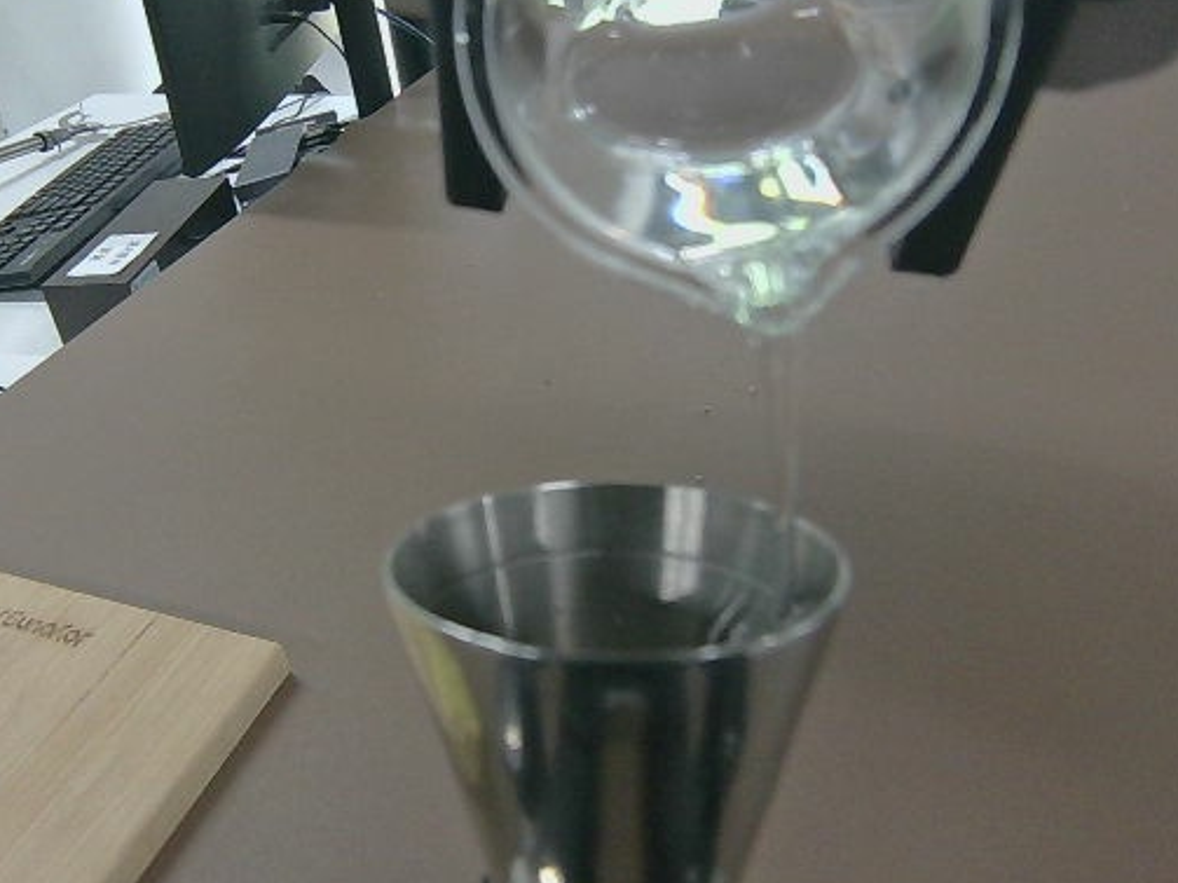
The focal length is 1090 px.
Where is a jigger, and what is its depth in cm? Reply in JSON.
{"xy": [560, 675], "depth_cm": 9.1}
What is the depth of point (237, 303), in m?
0.761
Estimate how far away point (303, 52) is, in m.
1.137
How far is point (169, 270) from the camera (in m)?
0.822
